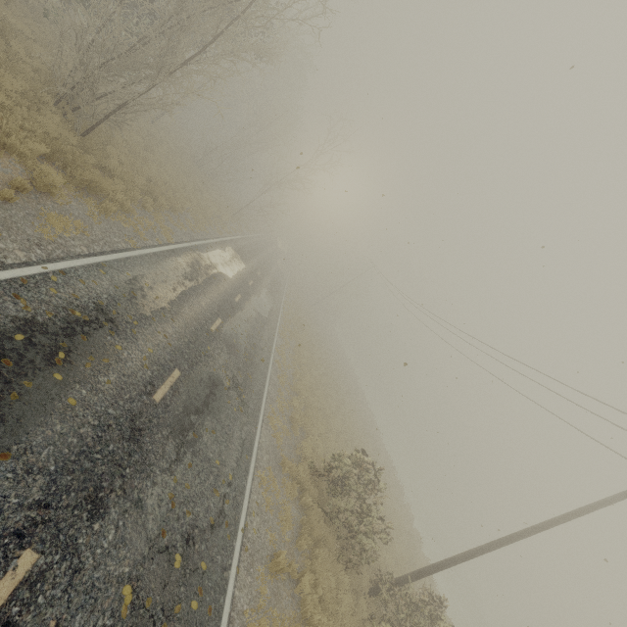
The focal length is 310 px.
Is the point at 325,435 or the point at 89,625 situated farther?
the point at 325,435

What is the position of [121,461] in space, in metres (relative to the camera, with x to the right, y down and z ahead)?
(-3.41, 2.64, 5.57)

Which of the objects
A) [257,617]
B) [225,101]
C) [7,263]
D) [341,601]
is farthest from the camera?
[225,101]

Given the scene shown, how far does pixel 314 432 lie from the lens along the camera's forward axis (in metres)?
16.5

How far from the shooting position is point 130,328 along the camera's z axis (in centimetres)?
789

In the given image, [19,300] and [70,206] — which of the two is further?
[70,206]

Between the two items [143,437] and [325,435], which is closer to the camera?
[143,437]

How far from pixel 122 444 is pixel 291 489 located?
7.02 metres

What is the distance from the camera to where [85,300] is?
7133 mm

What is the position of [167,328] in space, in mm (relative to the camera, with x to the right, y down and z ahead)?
(-4362, 452, 9336)

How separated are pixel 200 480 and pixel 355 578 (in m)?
7.65

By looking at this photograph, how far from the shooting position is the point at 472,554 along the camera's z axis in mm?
11000

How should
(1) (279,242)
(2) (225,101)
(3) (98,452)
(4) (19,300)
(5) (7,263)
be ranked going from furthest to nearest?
1. (1) (279,242)
2. (2) (225,101)
3. (5) (7,263)
4. (4) (19,300)
5. (3) (98,452)

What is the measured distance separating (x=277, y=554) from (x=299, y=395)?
1002 cm

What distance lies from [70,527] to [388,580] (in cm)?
1129

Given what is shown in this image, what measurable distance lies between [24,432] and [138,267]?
258 inches

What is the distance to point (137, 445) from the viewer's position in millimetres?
6066

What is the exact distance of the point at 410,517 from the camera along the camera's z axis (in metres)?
25.3

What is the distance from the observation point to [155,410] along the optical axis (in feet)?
22.9

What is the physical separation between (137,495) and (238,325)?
32.4 feet

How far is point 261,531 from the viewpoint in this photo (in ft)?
27.4
